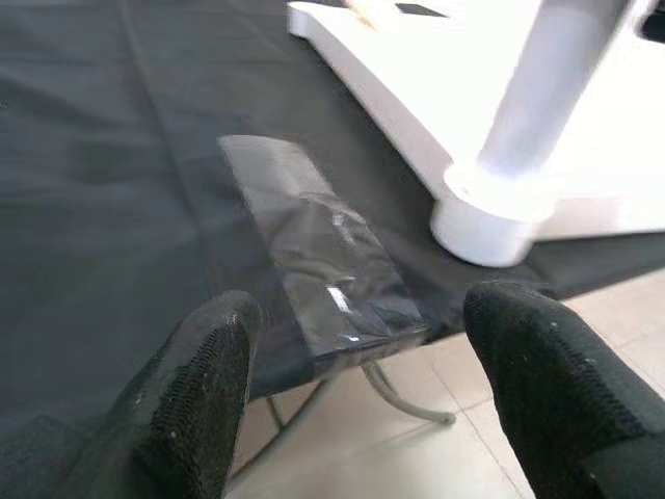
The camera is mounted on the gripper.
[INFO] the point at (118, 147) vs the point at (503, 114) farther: the point at (118, 147)
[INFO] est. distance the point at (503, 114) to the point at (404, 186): 0.076 meters
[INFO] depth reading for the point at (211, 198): 0.213 meters
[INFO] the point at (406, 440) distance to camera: 0.838 meters
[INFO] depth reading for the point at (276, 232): 0.199 meters
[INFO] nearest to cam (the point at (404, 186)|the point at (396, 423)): the point at (404, 186)
